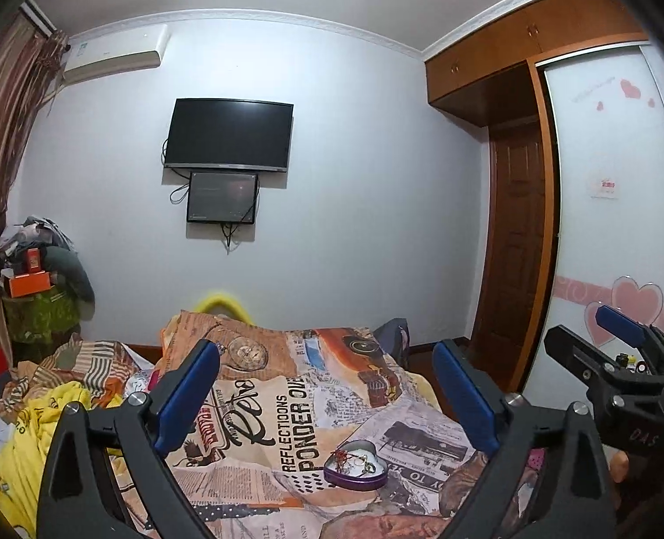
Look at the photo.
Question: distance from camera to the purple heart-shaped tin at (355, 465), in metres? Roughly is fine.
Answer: 0.4 m

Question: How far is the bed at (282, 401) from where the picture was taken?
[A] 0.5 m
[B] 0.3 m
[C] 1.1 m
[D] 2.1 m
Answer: A

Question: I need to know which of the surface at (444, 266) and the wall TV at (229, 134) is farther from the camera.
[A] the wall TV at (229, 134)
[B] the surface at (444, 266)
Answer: B

